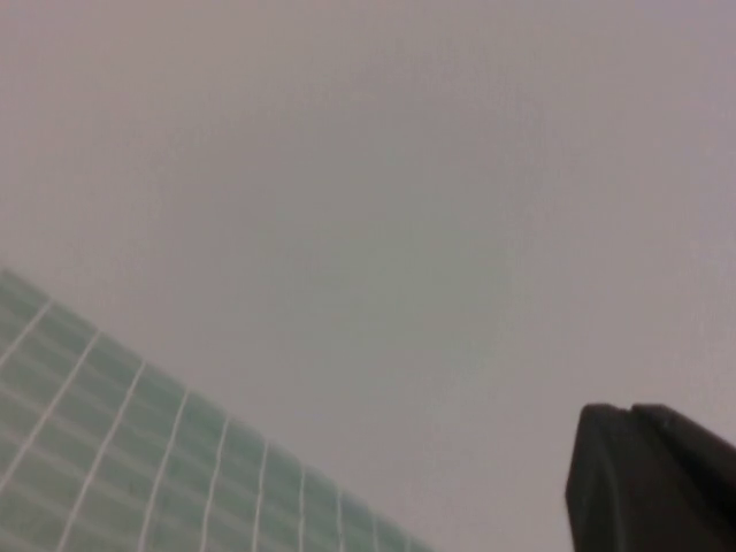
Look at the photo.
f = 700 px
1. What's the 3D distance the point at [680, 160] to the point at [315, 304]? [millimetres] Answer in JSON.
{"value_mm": 312}
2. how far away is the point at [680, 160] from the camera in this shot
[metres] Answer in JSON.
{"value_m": 0.55}
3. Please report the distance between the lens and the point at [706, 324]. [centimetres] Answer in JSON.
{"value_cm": 61}
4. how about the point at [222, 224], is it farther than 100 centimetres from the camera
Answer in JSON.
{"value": false}
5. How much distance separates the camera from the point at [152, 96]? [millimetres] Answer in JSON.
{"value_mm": 515}
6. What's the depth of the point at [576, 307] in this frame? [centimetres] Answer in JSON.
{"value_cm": 60}
